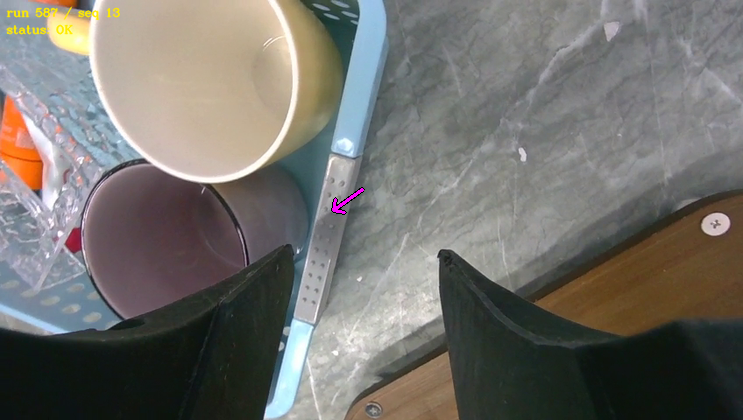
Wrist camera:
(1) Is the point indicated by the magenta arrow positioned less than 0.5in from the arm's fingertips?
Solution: No
